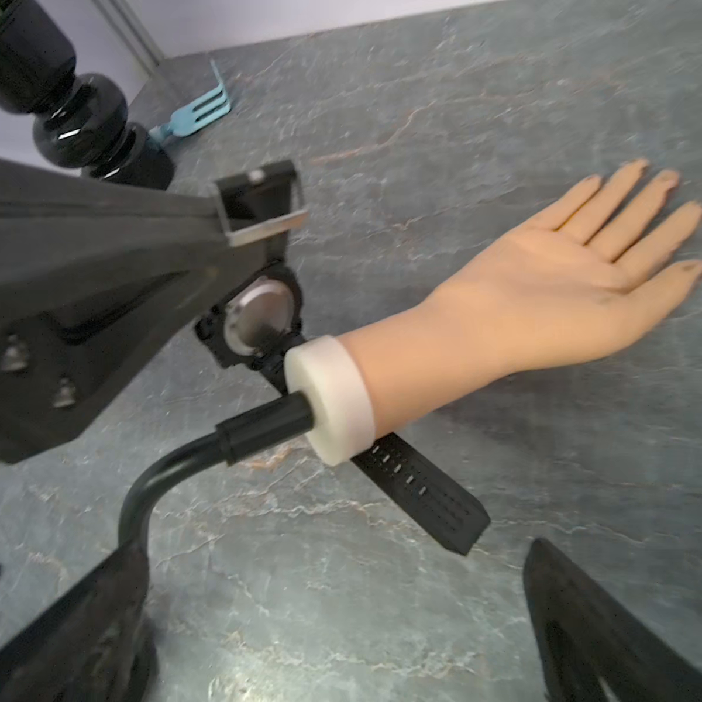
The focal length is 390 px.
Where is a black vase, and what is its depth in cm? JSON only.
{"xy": [19, 64], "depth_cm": 33.8}
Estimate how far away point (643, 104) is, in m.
0.267
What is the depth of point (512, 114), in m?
0.307
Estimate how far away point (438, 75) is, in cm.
35.8
